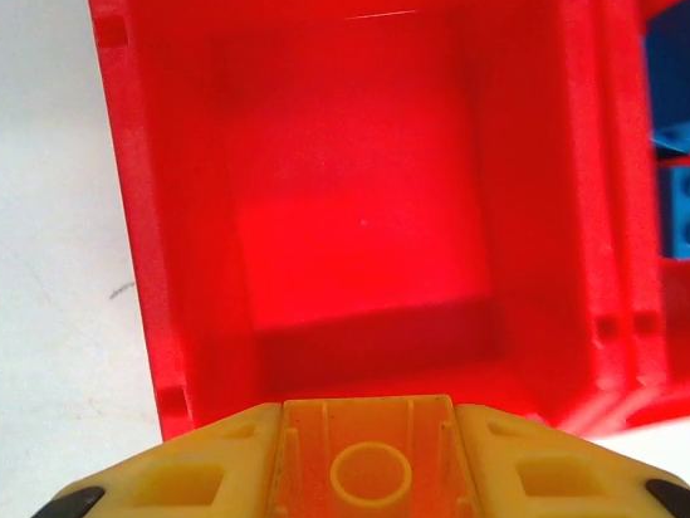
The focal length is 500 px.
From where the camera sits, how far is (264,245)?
0.641ft

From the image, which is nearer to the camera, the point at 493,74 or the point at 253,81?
the point at 493,74

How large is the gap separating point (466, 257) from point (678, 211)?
0.075m

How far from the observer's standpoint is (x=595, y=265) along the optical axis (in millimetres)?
123

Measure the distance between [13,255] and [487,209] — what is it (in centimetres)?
18.5

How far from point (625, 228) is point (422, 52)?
0.350 ft

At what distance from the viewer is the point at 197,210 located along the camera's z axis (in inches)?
5.76

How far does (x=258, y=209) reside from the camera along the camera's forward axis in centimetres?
19.4

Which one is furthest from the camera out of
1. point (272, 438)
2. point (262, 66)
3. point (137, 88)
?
point (262, 66)

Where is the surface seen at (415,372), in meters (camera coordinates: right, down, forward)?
(0.029, 0.046, 0.202)

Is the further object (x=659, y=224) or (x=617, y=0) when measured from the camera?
(x=659, y=224)

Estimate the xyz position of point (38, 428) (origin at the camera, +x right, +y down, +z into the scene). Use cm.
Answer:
(-12.3, 6.8, 20.4)

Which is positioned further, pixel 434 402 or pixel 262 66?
pixel 262 66

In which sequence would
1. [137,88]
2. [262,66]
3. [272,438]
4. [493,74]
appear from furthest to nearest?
[262,66]
[493,74]
[137,88]
[272,438]

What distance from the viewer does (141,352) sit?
7.93 inches

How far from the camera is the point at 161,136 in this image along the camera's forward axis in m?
0.125

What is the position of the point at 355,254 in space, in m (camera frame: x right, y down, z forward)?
(0.004, -0.002, 0.197)

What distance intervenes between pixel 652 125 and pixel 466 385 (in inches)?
4.35

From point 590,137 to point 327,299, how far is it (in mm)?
114

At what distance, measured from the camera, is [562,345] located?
0.141 meters

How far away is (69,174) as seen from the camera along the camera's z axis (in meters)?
0.193

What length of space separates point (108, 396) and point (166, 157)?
0.122 meters

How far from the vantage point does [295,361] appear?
20.1 centimetres
